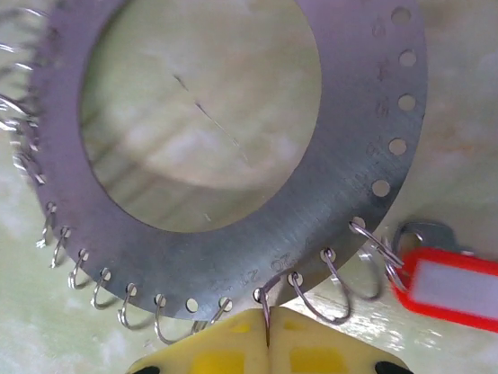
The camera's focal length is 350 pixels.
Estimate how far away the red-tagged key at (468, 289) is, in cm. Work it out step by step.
True span ≈ 2.3 cm
Edge pixels: (460, 324), (477, 256)
Span in the image = sqrt((477 - 460)^2 + (324 - 256)^2) = 70 px
Distance from the camera = focal length * true span / span in the image = 350 * 2.3 / 70 = 11.5 cm
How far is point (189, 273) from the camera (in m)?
0.133
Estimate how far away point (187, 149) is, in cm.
13.0
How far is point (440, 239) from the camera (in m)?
0.116
